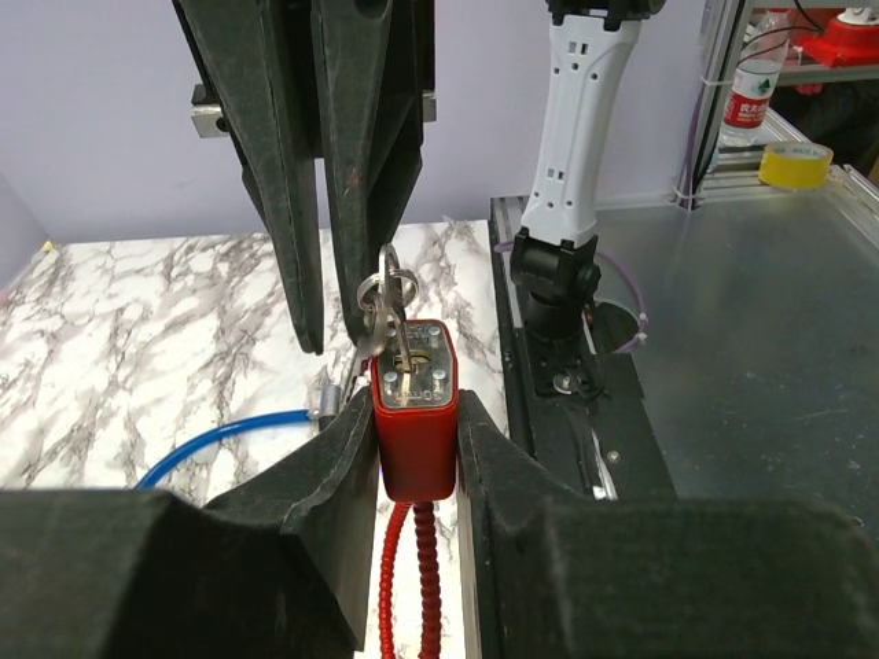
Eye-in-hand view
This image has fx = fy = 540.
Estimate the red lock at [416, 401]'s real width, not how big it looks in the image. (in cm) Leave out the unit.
1.7
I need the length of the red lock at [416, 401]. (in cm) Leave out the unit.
4.2
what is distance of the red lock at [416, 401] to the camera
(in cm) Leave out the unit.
11.3
